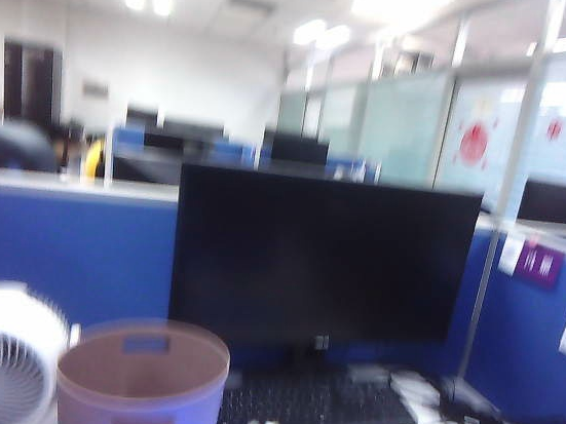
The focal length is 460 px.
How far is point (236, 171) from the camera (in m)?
0.797
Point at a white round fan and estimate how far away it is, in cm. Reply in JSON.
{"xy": [12, 364], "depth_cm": 65.8}
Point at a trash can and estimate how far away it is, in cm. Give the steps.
Location: (141, 406)
Edges: (58, 403), (220, 403)
Apparent size = 220 - 58 = 162 px
Actual size: about 17.4 cm
Depth = focal length * actual size / apparent size = 460 * 17.4 / 162 = 49.4 cm
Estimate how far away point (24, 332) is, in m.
0.665
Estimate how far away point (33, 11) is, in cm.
492.2
